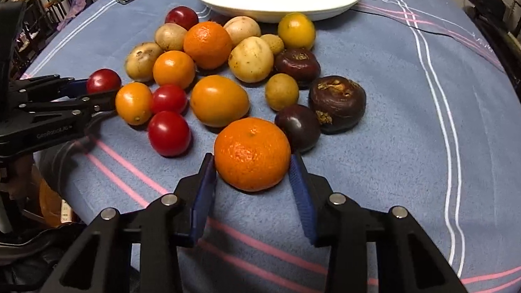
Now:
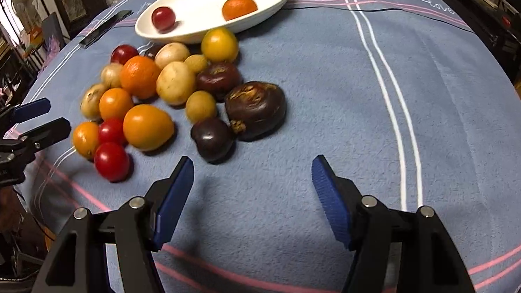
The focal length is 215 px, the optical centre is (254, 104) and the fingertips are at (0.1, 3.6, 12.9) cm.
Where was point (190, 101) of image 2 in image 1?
[274, 82]
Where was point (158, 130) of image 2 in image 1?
[235, 107]
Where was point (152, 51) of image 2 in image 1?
[216, 20]
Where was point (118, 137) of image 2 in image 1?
[177, 106]
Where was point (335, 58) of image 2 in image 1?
[400, 70]
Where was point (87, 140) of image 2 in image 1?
[134, 104]
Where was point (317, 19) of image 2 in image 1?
[381, 27]
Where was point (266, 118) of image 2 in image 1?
[353, 116]
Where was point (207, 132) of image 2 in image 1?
[297, 119]
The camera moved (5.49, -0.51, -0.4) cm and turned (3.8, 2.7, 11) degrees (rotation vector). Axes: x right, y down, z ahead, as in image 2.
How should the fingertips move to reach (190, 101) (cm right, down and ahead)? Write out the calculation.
In image 1: (274, 82)
Lens distortion: small
Corrected for the turn = (274, 82) rotated by (-3.8, -2.7, -11) degrees = (261, 94)
Disparity in x = 261 - 190 = 71 px
Pixels from centre = 261 - 254 = 7 px
Depth = (focal length · move right - pixels from centre · move ahead) / disparity = (215 · 5.49 - 7 · (-0.4)) / 71 = (1180.35 - (-2.8)) / 71 = 1183.15 / 71 = 16.7 cm
Right of the camera ≈ -5.1 cm
Down from the camera ≈ -0.2 cm
From the fingertips = (right, down, depth) - fingertips = (-5.1, -0.2, 16.7) - (0.1, 3.6, 12.9) = (-5.2, -3.8, 3.8) cm
Between the fingers? no
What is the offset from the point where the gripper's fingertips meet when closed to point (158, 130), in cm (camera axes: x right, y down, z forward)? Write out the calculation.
In image 1: (235, 107)
Lens distortion: too large to triangulate
Depth by eye ≈ 14.9 cm
Right of the camera ≈ -7.2 cm
Down from the camera ≈ 2.0 cm
From the fingertips = (right, down, depth) - fingertips = (-7.2, 2.0, 14.9) - (0.1, 3.6, 12.9) = (-7.3, -1.6, 2.0) cm
Between the fingers? no
